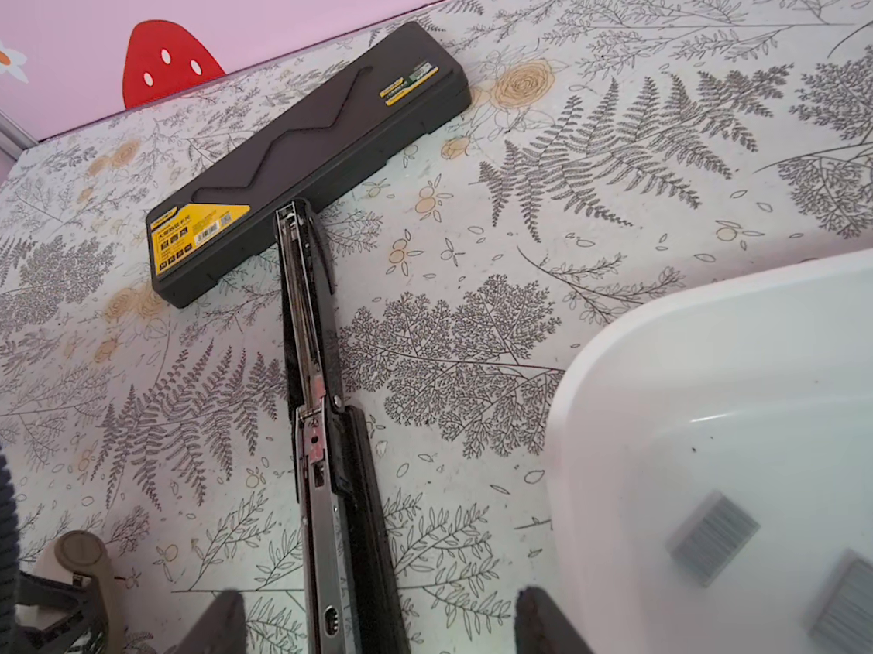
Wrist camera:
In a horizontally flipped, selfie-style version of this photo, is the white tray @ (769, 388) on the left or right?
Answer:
Left
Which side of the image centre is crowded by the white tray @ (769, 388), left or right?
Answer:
Right
